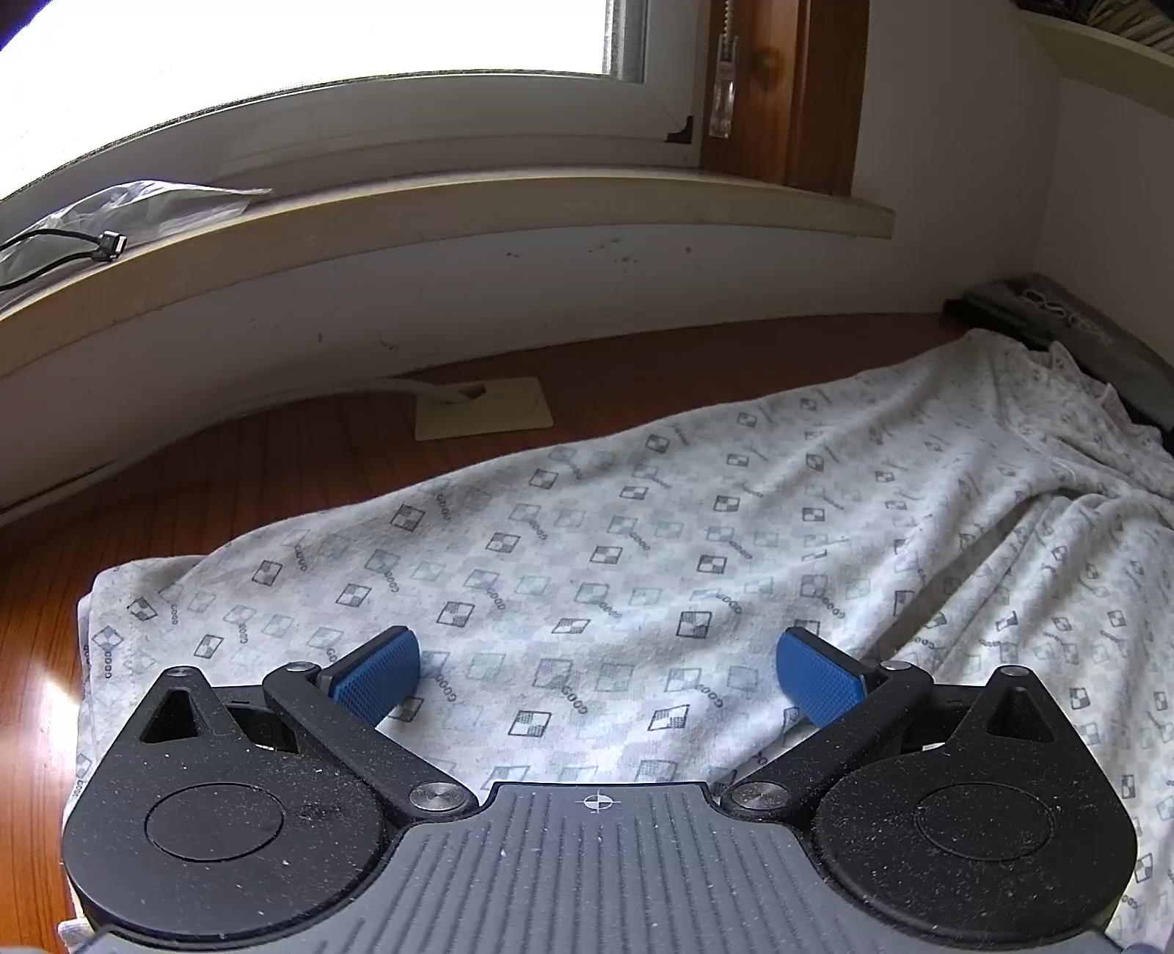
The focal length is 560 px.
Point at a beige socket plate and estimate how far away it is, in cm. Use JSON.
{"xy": [511, 402], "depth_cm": 28.6}
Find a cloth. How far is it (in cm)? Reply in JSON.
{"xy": [968, 508], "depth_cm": 20.9}
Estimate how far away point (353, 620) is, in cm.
16.0
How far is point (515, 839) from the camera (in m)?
0.05
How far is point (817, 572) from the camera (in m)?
0.19
